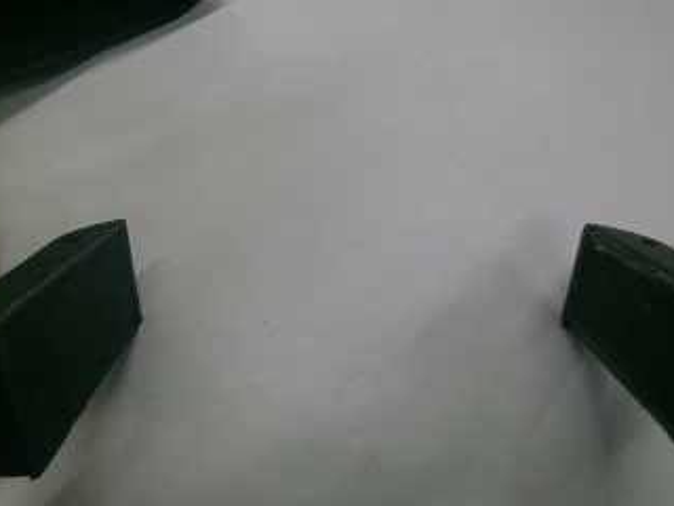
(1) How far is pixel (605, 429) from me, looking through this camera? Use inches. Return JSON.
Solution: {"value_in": 3.6}
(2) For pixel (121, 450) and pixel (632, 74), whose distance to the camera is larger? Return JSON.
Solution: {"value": "pixel (632, 74)"}
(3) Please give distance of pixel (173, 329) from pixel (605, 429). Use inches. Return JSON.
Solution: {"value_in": 3.5}
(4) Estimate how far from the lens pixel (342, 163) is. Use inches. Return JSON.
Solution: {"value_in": 4.5}
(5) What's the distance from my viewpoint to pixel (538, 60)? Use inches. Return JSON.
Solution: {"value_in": 5.3}
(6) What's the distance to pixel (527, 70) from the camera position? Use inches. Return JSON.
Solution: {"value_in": 5.2}
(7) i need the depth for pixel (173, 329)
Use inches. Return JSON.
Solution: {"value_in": 3.7}
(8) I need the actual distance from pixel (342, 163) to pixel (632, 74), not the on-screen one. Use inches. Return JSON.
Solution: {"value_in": 3.6}
